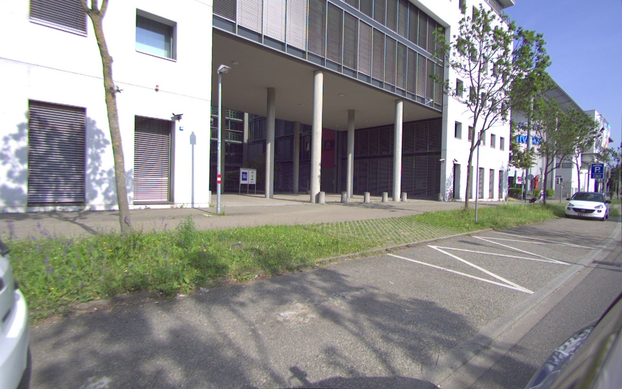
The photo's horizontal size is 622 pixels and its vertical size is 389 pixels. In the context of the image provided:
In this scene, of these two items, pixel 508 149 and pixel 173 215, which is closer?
pixel 173 215

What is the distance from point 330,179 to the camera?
3823 cm

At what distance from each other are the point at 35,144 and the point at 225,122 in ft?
58.7

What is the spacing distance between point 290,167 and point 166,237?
1503 inches

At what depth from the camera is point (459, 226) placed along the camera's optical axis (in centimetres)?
1076

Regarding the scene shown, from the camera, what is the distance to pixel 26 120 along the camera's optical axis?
906 centimetres

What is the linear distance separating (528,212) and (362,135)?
2009cm

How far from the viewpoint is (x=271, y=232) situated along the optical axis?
7056mm

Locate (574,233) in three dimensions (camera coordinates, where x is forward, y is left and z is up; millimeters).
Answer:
(11262, -9364, -1446)

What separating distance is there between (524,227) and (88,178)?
15.5 meters

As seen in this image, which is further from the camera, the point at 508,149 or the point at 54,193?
the point at 508,149

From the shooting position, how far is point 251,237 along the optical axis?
22.3ft

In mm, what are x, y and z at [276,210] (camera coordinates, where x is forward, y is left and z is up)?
(12515, 1179, -753)

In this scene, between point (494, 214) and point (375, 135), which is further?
point (375, 135)

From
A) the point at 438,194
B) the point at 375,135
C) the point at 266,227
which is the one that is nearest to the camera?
the point at 266,227

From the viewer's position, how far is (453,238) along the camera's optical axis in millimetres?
9229

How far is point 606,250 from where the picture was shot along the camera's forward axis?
8.76m

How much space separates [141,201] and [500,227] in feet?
42.7

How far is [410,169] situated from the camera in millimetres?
30667

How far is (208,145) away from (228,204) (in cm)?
310

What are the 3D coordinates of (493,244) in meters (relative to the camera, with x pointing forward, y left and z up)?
(8.67, -5.03, -1.39)

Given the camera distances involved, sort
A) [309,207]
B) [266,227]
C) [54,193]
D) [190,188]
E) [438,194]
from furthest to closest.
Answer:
1. [438,194]
2. [309,207]
3. [190,188]
4. [54,193]
5. [266,227]

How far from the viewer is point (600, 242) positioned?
976 centimetres
